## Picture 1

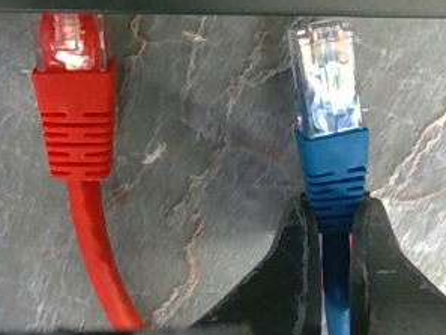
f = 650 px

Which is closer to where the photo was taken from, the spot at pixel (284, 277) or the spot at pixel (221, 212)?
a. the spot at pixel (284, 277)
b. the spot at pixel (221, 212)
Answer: a
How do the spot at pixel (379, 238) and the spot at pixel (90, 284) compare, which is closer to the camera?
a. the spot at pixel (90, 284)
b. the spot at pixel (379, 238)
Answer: b
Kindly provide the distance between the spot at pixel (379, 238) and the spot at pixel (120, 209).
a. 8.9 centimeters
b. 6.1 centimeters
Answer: b
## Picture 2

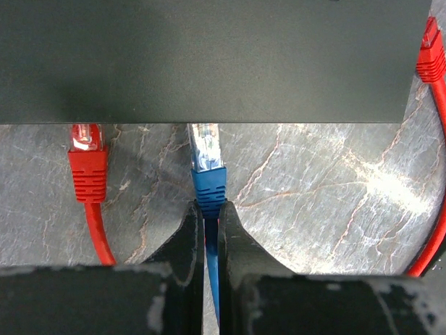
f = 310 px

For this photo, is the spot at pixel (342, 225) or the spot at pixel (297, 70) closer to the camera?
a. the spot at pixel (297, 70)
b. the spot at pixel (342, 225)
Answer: a
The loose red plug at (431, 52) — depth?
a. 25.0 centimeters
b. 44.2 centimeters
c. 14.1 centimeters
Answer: c
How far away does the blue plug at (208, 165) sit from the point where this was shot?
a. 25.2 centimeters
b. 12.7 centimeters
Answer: b
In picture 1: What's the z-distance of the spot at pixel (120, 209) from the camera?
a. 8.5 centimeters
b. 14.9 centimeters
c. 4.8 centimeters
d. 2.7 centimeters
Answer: b
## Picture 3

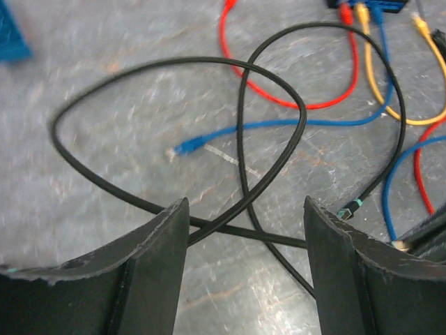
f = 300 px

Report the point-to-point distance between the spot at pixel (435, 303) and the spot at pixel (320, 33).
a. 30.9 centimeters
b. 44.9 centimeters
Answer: b
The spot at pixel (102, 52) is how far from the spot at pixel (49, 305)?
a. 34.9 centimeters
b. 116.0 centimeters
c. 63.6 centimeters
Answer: a
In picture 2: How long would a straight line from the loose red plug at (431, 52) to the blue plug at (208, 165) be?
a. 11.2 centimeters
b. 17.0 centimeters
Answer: a
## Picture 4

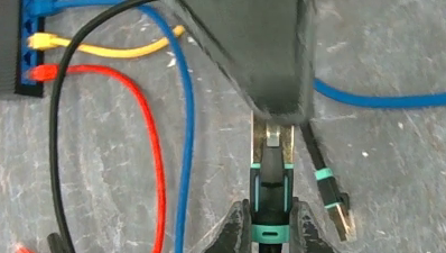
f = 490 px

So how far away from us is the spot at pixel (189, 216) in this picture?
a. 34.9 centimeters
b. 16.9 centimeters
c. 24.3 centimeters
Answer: a
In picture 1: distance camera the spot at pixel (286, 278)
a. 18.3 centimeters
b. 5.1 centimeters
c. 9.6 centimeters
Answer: c
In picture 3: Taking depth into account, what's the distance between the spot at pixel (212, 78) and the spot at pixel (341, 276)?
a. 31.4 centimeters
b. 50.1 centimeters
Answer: a
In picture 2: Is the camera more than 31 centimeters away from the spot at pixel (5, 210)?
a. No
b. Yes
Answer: a
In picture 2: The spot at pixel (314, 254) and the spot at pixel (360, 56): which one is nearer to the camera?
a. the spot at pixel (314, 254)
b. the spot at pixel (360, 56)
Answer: b
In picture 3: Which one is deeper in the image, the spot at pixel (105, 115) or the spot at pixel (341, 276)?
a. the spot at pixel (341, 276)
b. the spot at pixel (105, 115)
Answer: b
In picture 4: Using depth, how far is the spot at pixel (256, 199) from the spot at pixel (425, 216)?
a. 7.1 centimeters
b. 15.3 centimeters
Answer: b
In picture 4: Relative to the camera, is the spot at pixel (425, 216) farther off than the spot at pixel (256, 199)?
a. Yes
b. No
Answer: a
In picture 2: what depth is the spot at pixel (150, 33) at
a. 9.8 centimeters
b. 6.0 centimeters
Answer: a
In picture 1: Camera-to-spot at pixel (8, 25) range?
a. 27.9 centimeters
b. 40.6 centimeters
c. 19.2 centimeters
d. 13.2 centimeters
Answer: d
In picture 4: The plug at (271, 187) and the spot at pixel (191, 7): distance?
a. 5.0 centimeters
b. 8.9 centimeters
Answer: a
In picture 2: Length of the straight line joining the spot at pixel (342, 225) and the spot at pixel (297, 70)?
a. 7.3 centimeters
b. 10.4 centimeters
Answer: b
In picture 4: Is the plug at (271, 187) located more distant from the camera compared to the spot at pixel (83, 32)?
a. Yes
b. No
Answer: b
